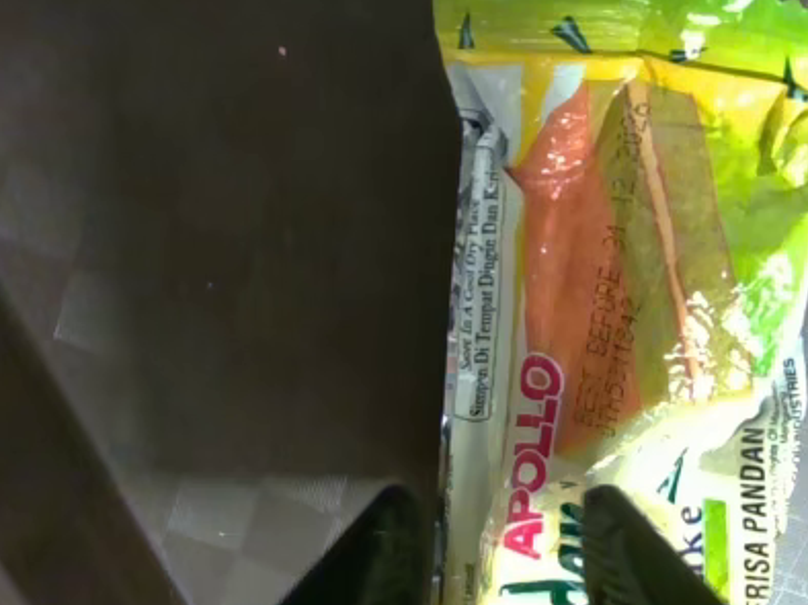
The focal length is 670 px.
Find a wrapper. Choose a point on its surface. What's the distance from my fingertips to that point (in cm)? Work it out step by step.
Where the fingertips would meet: pixel (485, 520), depth ≈ 9.5 cm
Wrapper: pixel (655, 85), depth ≈ 7.8 cm
Forward = object depth − fingertip depth = 7.8 − 9.5 = -1.7 cm
Right of the fingertips ≈ 2.0 cm
Down from the fingertips ≈ -5.7 cm
Straight-line distance = √(forward² + right² + down²) = √((-1.7)² + 2.0² + (-5.7)²) = 6.3 cm
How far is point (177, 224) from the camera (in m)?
0.099
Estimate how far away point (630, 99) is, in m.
0.078
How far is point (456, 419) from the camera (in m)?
0.084
